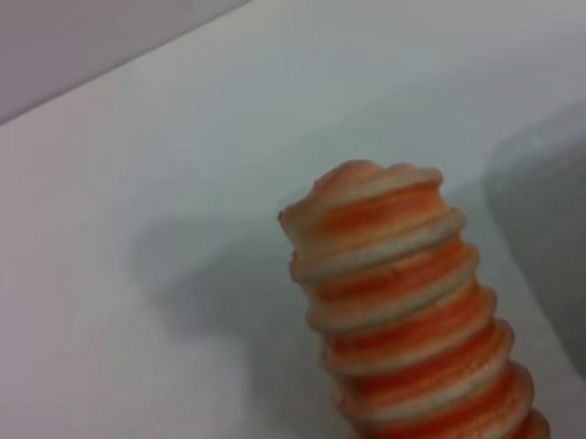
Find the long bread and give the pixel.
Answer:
(404, 302)

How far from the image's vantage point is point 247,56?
0.971ft

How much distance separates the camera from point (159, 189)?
268 mm

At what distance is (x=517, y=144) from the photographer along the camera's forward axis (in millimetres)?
269

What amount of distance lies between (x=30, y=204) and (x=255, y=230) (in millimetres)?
108

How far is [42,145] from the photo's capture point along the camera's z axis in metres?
0.278

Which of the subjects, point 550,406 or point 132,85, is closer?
point 550,406

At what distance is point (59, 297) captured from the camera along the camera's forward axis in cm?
24.9

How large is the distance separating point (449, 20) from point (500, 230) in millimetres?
122

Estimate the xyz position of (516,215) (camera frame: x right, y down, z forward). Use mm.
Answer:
(104, -3, 255)

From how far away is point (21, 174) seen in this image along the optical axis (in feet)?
0.895

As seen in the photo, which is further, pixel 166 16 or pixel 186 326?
pixel 166 16

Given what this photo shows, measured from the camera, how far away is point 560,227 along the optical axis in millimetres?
252

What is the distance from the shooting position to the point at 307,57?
11.61 inches

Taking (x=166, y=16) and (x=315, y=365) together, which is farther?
(x=166, y=16)

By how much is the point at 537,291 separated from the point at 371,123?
0.356ft

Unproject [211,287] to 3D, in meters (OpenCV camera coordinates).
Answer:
(-0.033, 0.029, 0.248)
